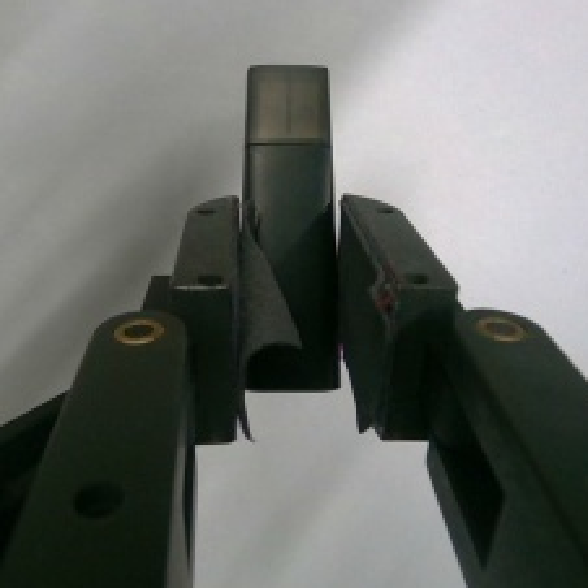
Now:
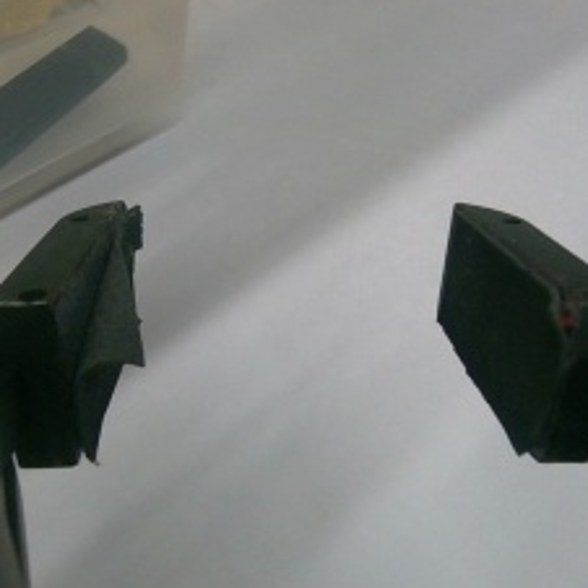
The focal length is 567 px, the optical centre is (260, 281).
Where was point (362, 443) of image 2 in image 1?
[260, 522]
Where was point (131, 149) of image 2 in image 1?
out of view
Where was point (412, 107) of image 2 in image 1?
[305, 21]
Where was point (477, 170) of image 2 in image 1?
[397, 107]
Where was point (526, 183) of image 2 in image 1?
[463, 114]
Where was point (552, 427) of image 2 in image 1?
on the gripper
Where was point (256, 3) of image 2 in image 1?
out of view
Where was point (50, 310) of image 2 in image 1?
on the gripper
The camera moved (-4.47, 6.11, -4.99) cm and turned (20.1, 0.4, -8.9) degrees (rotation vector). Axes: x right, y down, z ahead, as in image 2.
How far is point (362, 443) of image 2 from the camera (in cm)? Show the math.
Match in image 1: (260, 522)
Lens distortion: small
Corrected for the turn = (260, 522) rotated by (-20.1, -0.4, 8.9) degrees = (190, 807)
Shift in y = 807 - 443 = 364 px
Pixels from centre = 807 - 281 = 526 px
Depth = (focal length * move down - pixels from centre * move ahead) / shift = (567 * 6.11 - 526 * (-4.99)) / 364 = (3464.37 - (-2624.74)) / 364 = 6089.11 / 364 = 16.7 cm
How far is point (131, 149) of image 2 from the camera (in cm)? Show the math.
Match in image 1: out of view, so can't triangulate
Estimated depth ~ 20.6 cm
